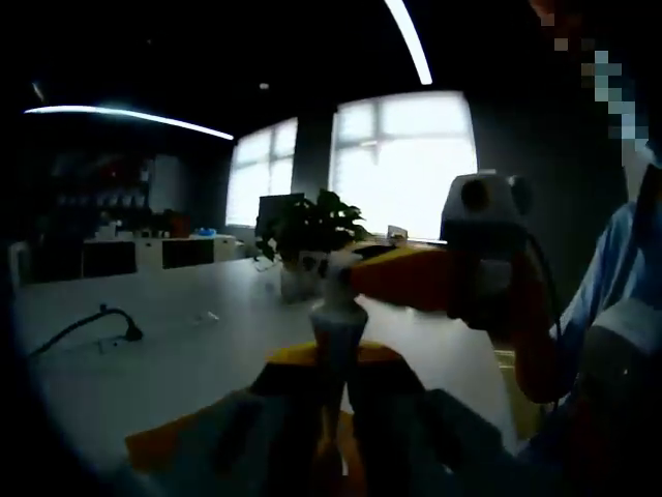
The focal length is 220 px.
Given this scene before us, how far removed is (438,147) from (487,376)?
236.3cm

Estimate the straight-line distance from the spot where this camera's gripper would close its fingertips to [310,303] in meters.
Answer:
0.490

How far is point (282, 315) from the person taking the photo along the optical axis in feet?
1.627

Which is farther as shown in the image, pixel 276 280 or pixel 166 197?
pixel 166 197

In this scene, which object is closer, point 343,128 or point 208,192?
point 343,128

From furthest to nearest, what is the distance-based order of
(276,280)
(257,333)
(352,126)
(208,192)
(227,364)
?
1. (208,192)
2. (352,126)
3. (276,280)
4. (257,333)
5. (227,364)

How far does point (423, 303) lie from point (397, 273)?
0.019m

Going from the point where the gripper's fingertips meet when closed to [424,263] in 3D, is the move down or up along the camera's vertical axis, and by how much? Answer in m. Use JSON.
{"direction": "up", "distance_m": 0.044}

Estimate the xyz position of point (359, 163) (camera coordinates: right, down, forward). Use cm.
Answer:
(26.3, -101.0, 248.9)

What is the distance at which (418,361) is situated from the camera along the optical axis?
31.8cm

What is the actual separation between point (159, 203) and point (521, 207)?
5007 millimetres

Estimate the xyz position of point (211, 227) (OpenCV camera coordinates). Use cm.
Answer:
(-268.5, -40.9, 405.0)

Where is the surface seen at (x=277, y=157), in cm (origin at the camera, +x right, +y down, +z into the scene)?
(-93.7, -138.3, 310.4)

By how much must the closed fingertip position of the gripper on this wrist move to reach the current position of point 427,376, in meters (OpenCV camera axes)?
(0.143, 0.152, 0.150)

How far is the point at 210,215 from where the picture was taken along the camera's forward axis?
4075 mm

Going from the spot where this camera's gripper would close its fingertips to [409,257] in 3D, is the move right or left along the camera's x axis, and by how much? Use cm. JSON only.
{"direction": "right", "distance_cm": 3.0}

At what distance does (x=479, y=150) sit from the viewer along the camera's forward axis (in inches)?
69.93

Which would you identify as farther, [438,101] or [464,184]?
[438,101]

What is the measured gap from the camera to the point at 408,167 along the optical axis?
7.244 feet

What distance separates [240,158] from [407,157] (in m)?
3.037

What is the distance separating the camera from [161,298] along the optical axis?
44.8cm

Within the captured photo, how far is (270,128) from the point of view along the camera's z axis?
319.4cm

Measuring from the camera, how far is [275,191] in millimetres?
3136

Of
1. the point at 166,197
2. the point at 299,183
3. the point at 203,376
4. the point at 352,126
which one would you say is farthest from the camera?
the point at 166,197

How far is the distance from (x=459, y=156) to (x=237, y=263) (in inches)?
89.70

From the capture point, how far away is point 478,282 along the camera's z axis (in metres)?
0.092

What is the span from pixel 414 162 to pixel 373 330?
7.207 ft
